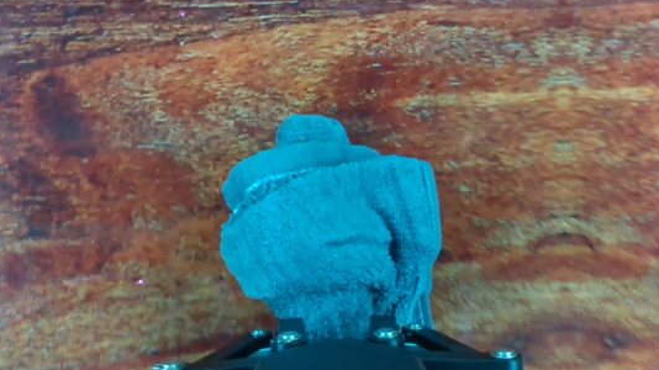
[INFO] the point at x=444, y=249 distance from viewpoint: 323 mm
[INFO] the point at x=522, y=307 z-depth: 323 mm
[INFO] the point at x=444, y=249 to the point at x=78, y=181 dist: 219 mm
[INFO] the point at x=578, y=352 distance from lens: 323 mm
